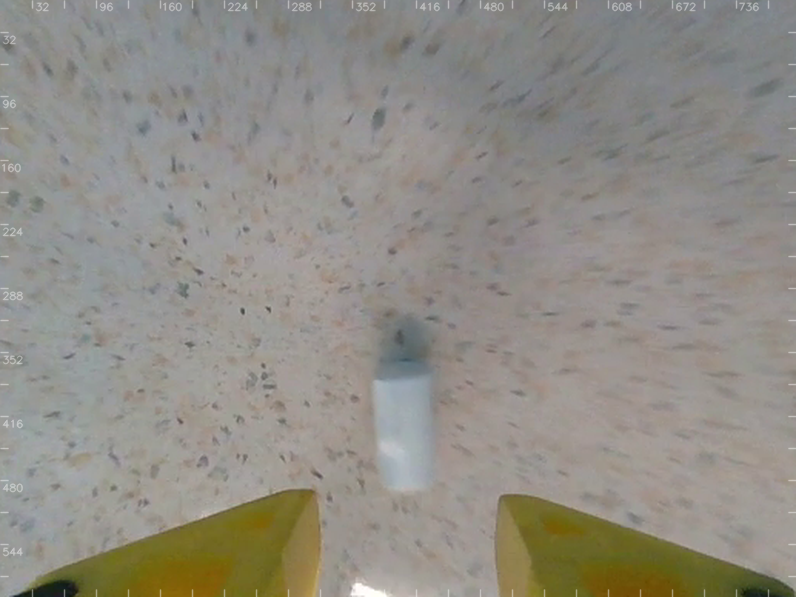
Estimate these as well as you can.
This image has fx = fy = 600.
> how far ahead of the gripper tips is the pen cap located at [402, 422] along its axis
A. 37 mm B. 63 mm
B
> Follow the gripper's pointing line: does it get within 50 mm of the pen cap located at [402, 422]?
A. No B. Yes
B
